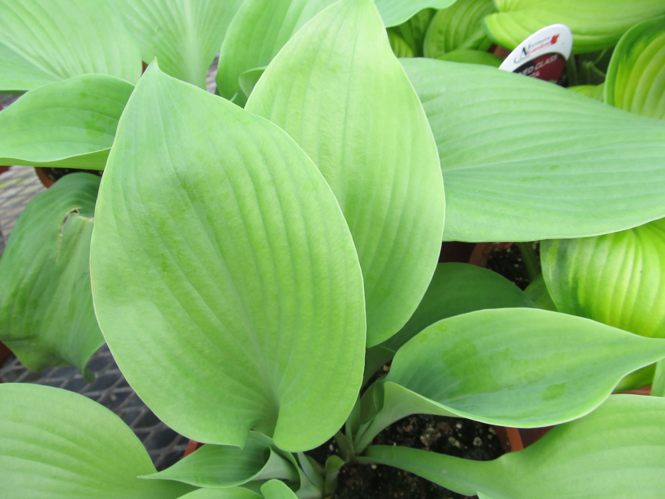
The estimated width of the green leaf near (226, 273) is 4.5 inches.
End to end, the green leaf near (226, 273) spans about 7.0 inches.
The actual distance between the leaf stem near (529, 259) and the green leaf near (226, 273) is close to 10.7 inches.
